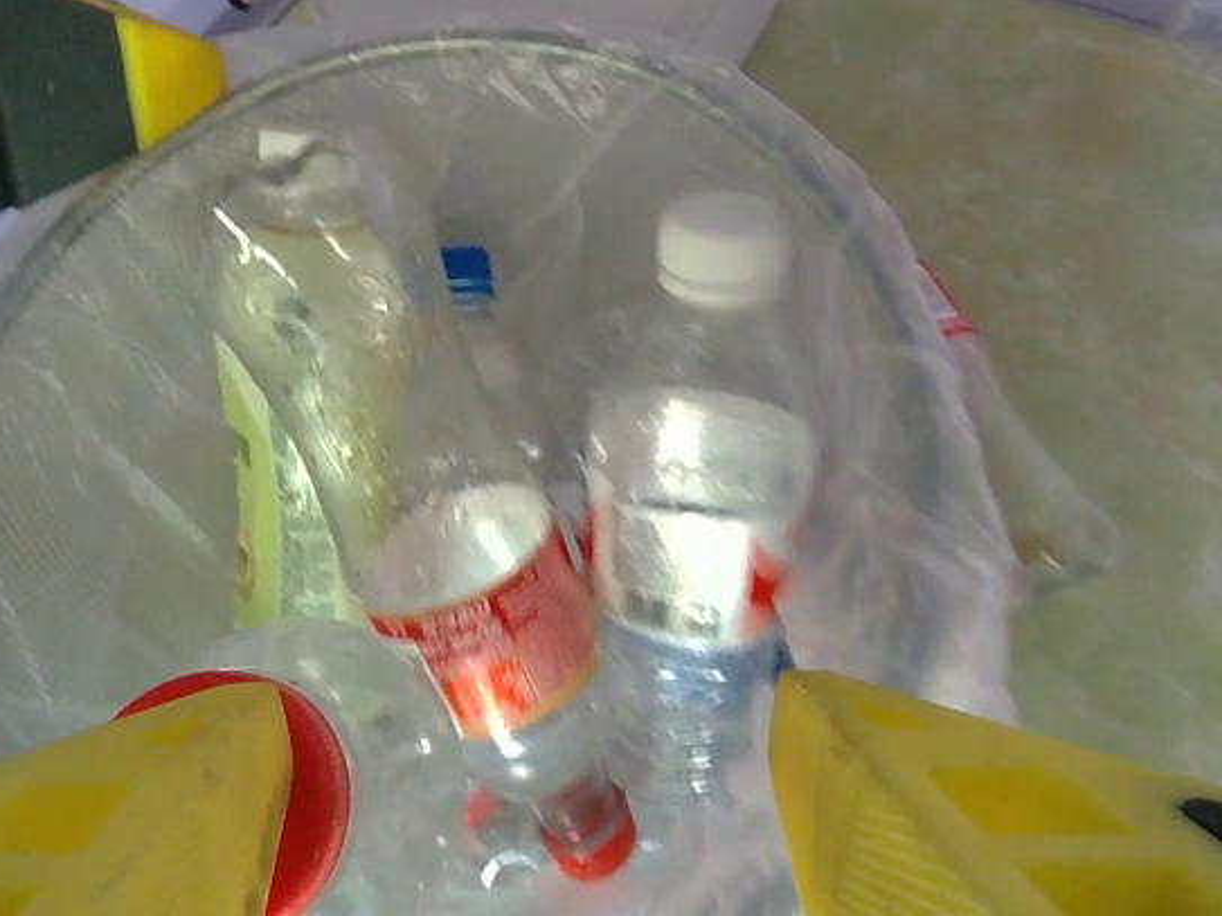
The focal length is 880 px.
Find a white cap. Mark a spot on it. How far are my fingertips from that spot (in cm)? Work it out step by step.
Where the fingertips would meet: pixel (527, 720), depth ~ 9.3 cm
White cap: pixel (721, 239), depth ~ 19.6 cm
Ahead = object depth - fingertip depth = 19.6 - 9.3 = 10.3 cm
Right of the fingertips ~ 4.5 cm
Down from the fingertips ~ -6.7 cm
Total distance = sqrt(ahead**2 + right**2 + down**2) = sqrt(10.3**2 + 4.5**2 + (-6.7)**2) = 13.1 cm
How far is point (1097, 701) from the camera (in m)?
0.381
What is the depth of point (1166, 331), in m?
0.437
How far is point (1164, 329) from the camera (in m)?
0.438
